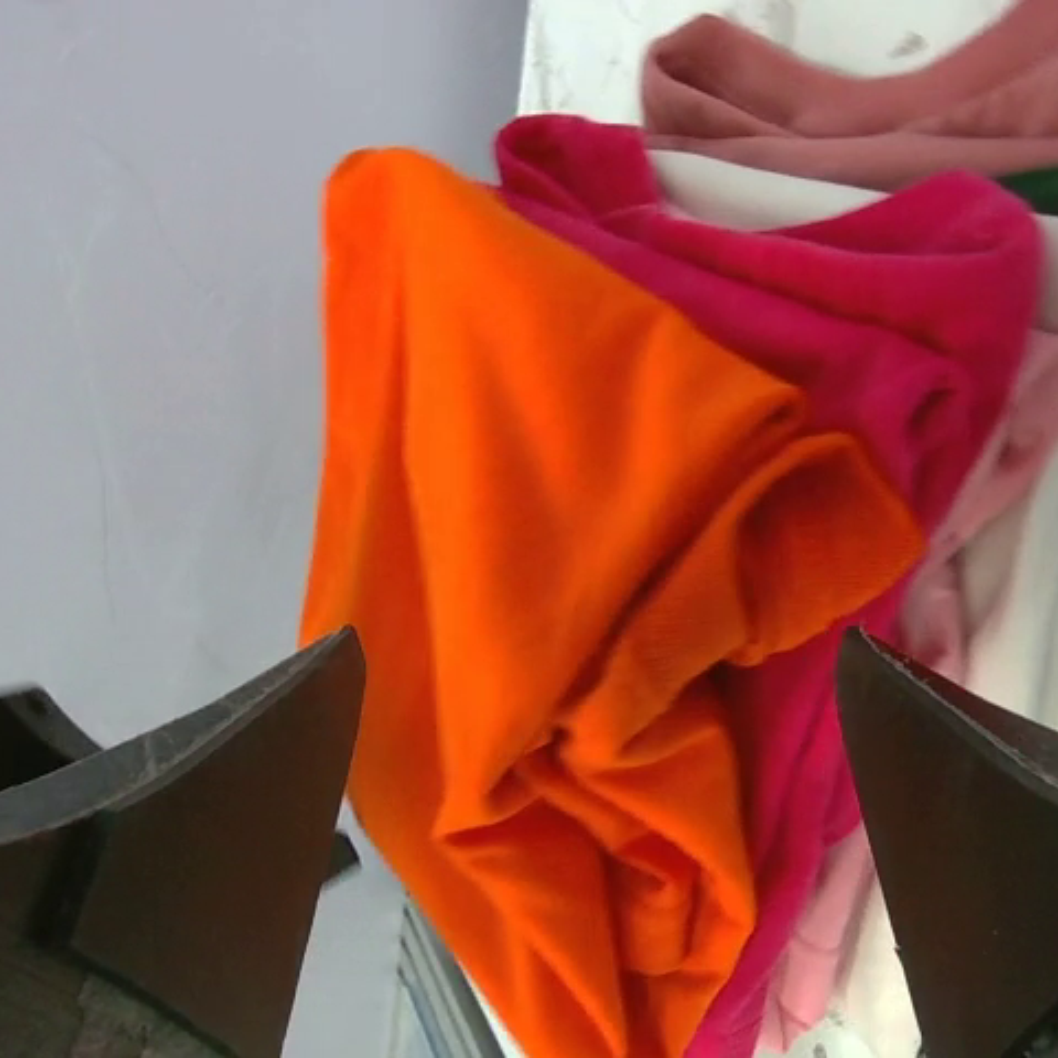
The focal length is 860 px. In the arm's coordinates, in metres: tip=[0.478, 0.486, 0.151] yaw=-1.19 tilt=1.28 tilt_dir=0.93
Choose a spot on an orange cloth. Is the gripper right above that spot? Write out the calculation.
Orange cloth: at (580, 508)
Spot straight below the gripper: (667, 649)
Gap right in the image ≈ -0.018 m
Gap up in the image ≈ 0.028 m
Image right, in the arm's axes = (cos(yaw), sin(yaw)) = (cos(-1.19), sin(-1.19)) = (0.372, -0.928)
Image up, in the arm's axes = (-sin(yaw), cos(yaw)) = (0.928, 0.372)
Move = gap right × image right + gap up × image up = -0.018 × (0.372, -0.928) + 0.028 × (0.928, 0.372) = (0.019, 0.027) m
Target = tip + move = (0.478, 0.486) + (0.019, 0.027) = (0.497, 0.513) m
Distance to move = √(0.019² + 0.027²) = 0.033 m
Lined up (within 0.02 m)? 0.033 ≥ 0.02, so no
